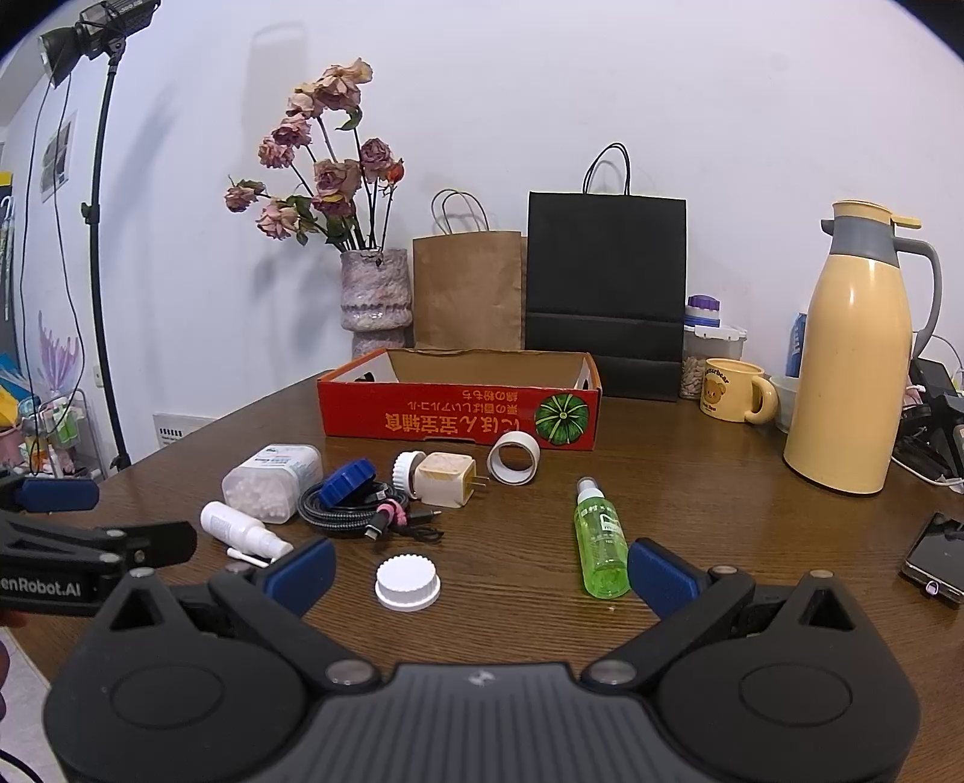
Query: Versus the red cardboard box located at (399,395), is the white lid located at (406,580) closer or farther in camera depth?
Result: Closer.
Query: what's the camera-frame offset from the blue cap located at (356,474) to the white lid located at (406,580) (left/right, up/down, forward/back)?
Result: Right 55 millimetres, down 57 millimetres and back 86 millimetres.
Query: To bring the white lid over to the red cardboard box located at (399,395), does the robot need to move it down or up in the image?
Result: Up.
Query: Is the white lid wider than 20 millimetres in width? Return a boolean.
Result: True
